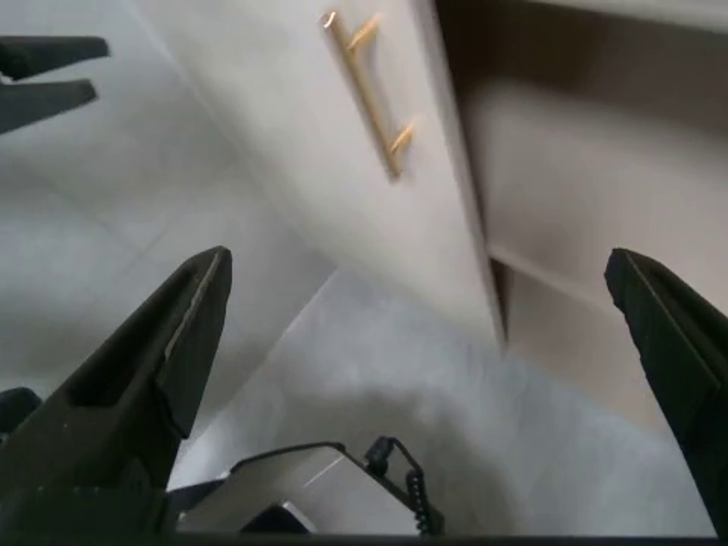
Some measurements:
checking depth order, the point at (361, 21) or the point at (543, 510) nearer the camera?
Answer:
The point at (361, 21).
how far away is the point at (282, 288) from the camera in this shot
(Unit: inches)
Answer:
Approximately 38.3 inches.
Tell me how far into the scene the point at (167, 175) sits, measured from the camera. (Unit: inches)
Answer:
Approximately 29.0 inches.
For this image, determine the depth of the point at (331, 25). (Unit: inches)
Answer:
Approximately 12.6 inches.
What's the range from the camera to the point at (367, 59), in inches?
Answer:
Approximately 14.3 inches.
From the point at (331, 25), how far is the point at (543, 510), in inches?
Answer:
Approximately 27.3 inches.
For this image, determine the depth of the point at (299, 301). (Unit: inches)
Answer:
Approximately 39.8 inches.
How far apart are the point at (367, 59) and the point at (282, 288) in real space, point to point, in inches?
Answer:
Approximately 25.9 inches.
